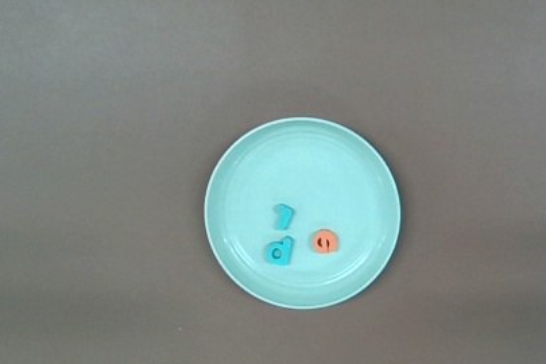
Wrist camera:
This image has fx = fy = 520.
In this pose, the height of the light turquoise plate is 2 cm.
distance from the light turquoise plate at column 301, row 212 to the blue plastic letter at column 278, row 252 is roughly 5 cm
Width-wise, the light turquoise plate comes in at 20 cm.
